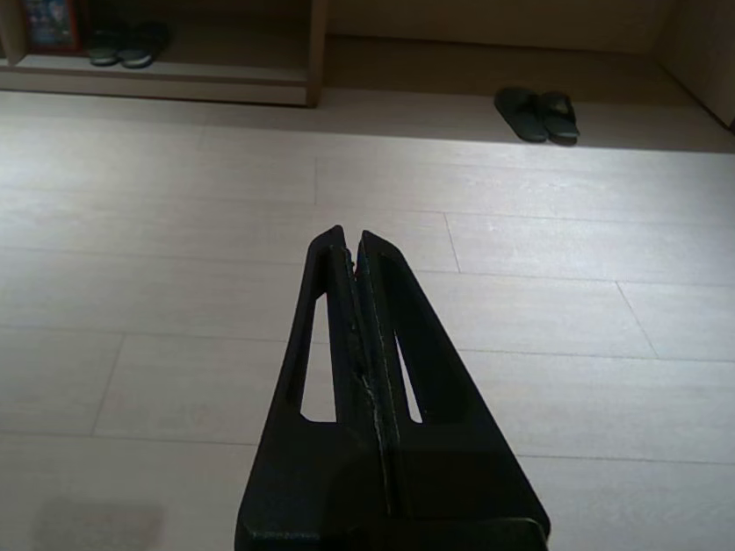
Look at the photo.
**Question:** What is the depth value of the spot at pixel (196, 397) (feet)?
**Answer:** 2.8 feet

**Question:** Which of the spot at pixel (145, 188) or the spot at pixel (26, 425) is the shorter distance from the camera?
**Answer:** The spot at pixel (26, 425)

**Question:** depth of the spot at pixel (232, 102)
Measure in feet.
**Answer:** 5.0 feet

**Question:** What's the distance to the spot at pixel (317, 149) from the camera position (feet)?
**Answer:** 4.6 feet

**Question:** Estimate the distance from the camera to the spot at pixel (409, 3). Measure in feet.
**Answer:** 6.2 feet

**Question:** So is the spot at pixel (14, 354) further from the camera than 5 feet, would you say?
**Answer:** No

